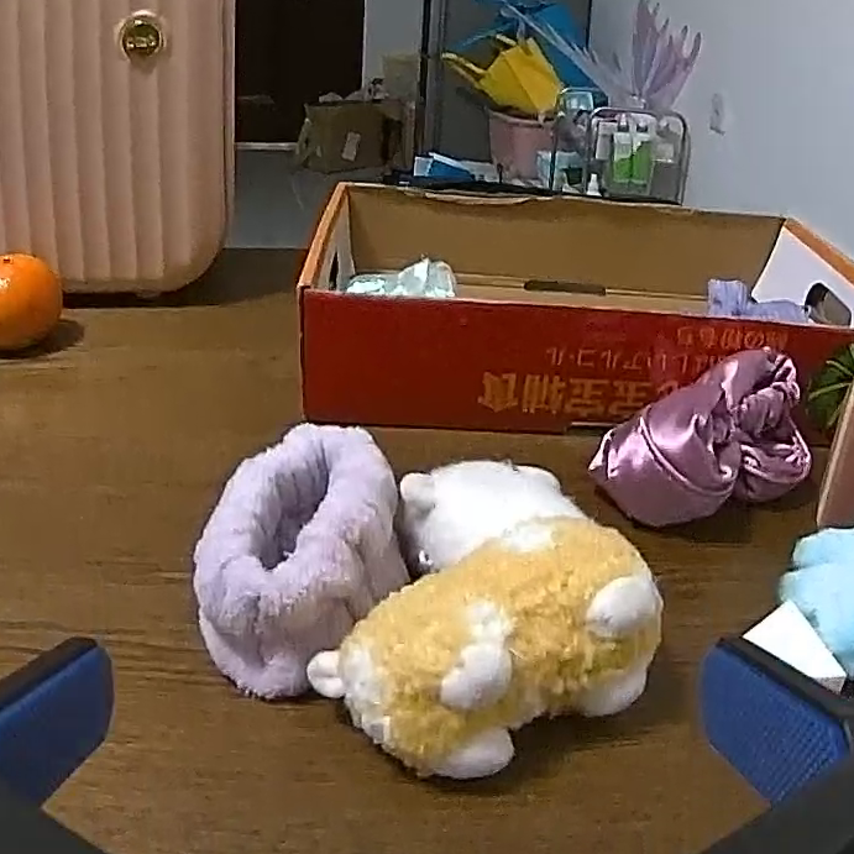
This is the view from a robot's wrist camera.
- If crop_x is updated from the yellow-and-white plush's center x to the purple satin scrunchie's center x, does the crop move toward the right or left?
- Right
- With 12 o'clock as straight ahead, which is closer to the direction of the purple satin scrunchie for a viewer at the camera looking where it looks: 3 o'clock or 9 o'clock?
- 3 o'clock
- Where would the pink case at pixel column 32, row 85 land, bottom or top, once the image is given a quarter-turn clockwise?
- Top
- If a hand at the photo's centre reaches for the pink case at pixel column 32, row 85, does it go left or right?
- Left
- Suppose the purple satin scrunchie and the yellow-and-white plush traded spots. Would the purple satin scrunchie then be farther from the camera than the yellow-and-white plush?
- No
